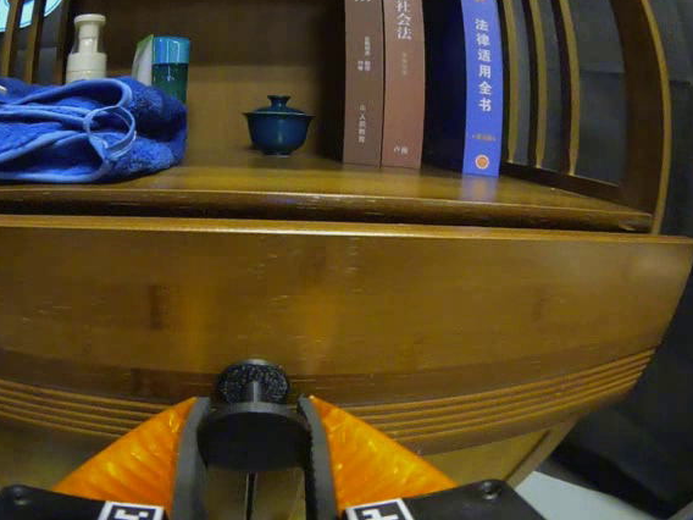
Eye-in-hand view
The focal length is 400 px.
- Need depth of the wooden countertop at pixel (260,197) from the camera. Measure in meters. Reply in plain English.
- The z-distance from the camera to the wooden countertop at pixel (260,197) is 0.153 m.
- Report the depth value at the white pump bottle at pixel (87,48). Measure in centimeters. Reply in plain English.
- From where the picture was taken, the white pump bottle at pixel (87,48) is about 28.9 cm away.
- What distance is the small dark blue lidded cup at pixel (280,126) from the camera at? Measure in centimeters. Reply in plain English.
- The depth of the small dark blue lidded cup at pixel (280,126) is 36.8 cm.
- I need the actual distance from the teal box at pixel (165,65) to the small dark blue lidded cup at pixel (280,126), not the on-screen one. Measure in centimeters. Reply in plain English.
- The 3D distance between the teal box at pixel (165,65) and the small dark blue lidded cup at pixel (280,126) comes to 13.6 cm.
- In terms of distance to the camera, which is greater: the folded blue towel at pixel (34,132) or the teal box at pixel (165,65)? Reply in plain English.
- Between the folded blue towel at pixel (34,132) and the teal box at pixel (165,65), the one lying at greater depth is the teal box.
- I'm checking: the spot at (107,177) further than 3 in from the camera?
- yes
